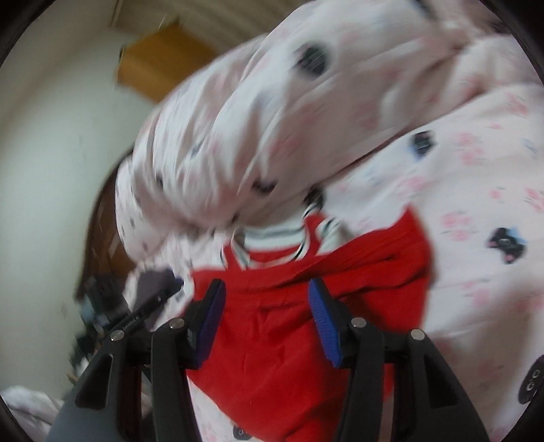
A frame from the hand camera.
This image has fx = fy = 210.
lens-to-wooden cabinet at x=160, y=65 distance (cm) = 113
lens-to-striped collar at x=272, y=238 distance (cm) = 26
lens-to-point x=120, y=350 distance (cm) = 5
lens-to-point x=159, y=338 distance (cm) = 6
lens-to-point x=361, y=334 distance (cm) = 7
